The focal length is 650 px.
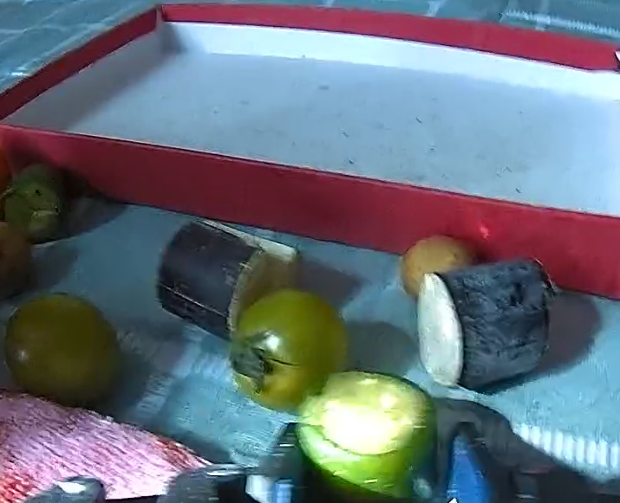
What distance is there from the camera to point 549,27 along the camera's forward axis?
0.466 meters

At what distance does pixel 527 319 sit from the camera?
6.70 inches

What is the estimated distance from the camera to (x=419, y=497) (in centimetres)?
13.5

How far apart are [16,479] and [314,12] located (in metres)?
0.327

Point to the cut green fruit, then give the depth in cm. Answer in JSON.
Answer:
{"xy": [369, 441], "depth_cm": 13.3}

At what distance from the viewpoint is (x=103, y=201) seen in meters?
0.281

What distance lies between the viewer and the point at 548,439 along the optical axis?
169mm

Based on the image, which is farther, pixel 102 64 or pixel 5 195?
pixel 102 64

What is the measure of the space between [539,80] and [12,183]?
283 mm

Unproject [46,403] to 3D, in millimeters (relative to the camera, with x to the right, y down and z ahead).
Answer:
(-74, 41, 167)

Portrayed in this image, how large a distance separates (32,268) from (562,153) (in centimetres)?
24.3

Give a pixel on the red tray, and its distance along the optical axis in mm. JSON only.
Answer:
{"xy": [350, 198], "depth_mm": 224}

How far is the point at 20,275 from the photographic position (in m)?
0.231

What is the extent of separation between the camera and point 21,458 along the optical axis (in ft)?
0.493

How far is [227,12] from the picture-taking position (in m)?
0.408

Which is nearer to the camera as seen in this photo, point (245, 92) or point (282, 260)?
point (282, 260)

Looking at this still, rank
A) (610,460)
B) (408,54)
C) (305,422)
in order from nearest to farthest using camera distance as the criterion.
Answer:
(305,422)
(610,460)
(408,54)

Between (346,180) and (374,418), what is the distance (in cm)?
10.4

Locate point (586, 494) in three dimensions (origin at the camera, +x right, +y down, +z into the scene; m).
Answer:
(0.038, 0.034, 0.079)
